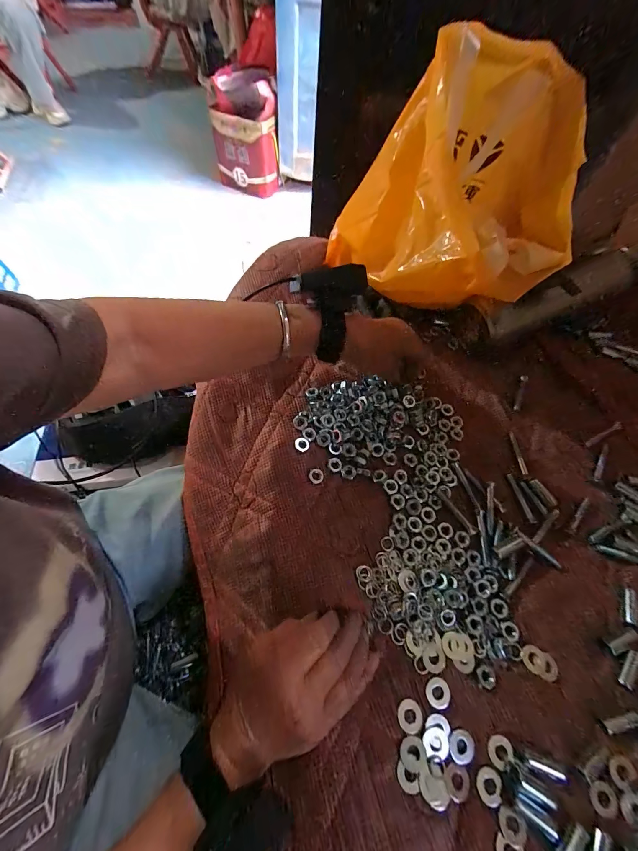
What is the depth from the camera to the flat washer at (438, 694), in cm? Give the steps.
Edges: (438, 676), (438, 711)
Actual span across the line of sight ≈ 3.0 cm
Apparent span = 711 − 676 = 35 px
Focal length ≈ 320 px
Depth = focal length × actual span / apparent span = 320 × 3.0 / 35 = 27.4 cm
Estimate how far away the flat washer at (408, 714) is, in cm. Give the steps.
Edges: (410, 698), (410, 735)
Actual span across the line of sight ≈ 3.0 cm
Apparent span = 735 − 698 = 37 px
Depth = focal length × actual span / apparent span = 320 × 3.0 / 37 = 25.9 cm
